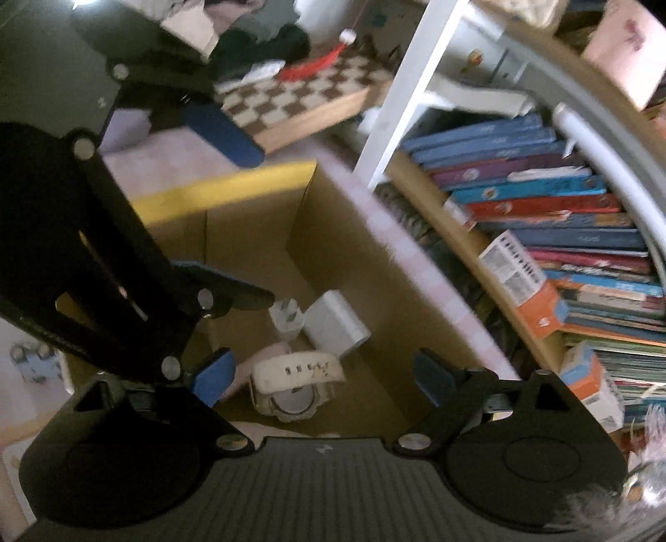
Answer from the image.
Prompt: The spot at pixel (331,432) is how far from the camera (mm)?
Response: 243mm

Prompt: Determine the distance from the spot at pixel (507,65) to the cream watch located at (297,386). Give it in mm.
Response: 641mm

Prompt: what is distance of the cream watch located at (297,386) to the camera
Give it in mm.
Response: 172mm

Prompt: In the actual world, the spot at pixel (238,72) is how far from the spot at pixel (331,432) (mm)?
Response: 535mm

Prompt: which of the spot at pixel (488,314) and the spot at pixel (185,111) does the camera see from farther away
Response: the spot at pixel (488,314)

